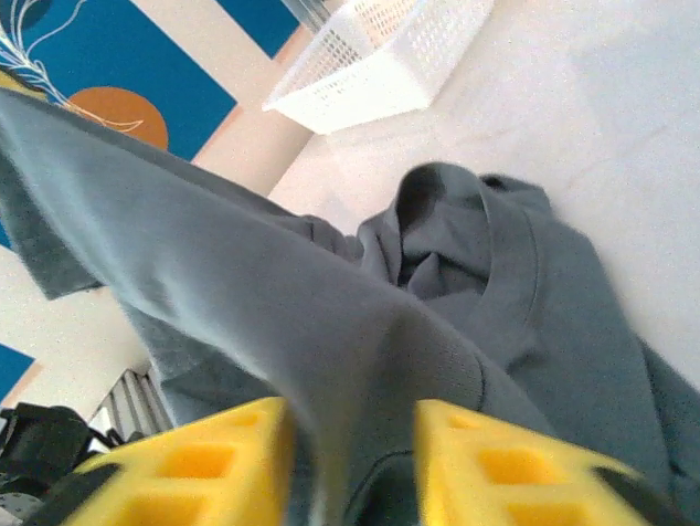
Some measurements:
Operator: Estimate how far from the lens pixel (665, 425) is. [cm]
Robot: 18.1 centimetres
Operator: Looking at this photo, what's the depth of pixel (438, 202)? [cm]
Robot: 31.4 centimetres
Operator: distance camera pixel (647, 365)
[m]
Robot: 0.194 metres
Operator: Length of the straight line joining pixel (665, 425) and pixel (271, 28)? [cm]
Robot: 83.7 centimetres
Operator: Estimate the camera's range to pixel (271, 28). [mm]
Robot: 793 millimetres
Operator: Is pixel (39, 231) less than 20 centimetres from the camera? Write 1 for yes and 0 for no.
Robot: 1
